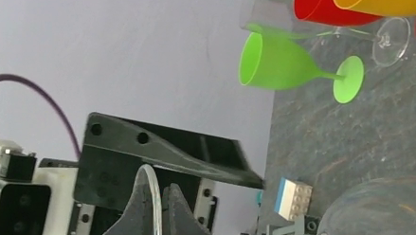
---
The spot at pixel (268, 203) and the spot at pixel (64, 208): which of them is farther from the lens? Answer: The spot at pixel (268, 203)
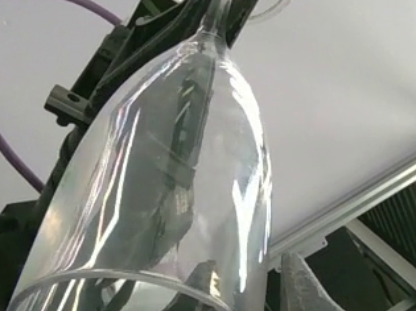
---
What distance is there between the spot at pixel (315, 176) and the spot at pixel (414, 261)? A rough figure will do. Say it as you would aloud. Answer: One hundred sixty-three inches
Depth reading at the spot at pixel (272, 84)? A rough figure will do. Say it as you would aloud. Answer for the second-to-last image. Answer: Twenty-four inches
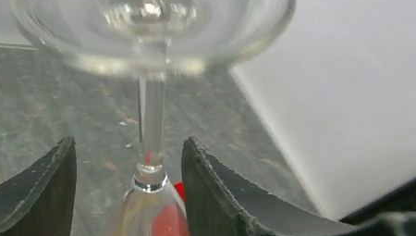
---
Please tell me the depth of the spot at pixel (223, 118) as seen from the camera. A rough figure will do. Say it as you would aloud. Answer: Thirty-two inches
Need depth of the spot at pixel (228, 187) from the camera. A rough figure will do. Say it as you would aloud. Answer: Four inches
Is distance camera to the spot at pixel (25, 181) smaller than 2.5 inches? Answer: No
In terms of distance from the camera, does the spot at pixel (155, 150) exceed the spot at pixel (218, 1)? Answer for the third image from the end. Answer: No
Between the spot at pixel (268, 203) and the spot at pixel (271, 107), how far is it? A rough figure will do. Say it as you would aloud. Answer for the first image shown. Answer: Ten inches
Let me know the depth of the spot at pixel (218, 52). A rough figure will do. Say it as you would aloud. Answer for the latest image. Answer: Three inches
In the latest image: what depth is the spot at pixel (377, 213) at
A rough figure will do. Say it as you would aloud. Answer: Twenty-five inches
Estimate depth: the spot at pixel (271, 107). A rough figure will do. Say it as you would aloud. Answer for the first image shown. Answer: Forty inches
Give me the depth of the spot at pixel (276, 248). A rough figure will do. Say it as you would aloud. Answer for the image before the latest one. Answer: Thirty-six inches
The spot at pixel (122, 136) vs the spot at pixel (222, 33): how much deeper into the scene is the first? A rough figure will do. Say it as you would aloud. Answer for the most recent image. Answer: Twenty-two inches
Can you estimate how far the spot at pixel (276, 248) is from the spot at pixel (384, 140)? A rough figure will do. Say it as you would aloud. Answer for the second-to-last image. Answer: Ten inches
